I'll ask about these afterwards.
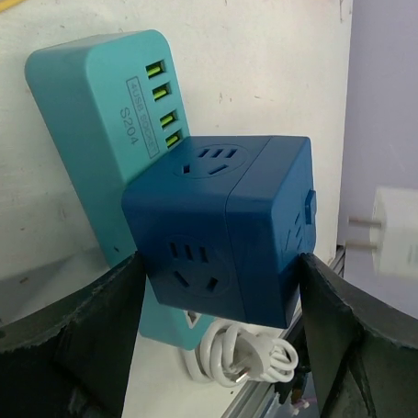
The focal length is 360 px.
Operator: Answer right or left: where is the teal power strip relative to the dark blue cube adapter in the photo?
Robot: Left
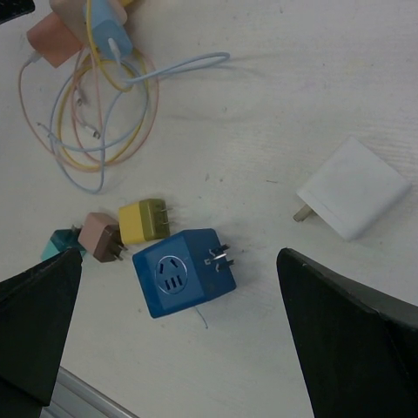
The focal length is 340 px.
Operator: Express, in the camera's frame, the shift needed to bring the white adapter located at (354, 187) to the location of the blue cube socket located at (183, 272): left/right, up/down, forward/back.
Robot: Left 11.7 centimeters, down 6.4 centimeters, forward 3.8 centimeters
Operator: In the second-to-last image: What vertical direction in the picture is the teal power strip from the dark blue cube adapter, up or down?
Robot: Up
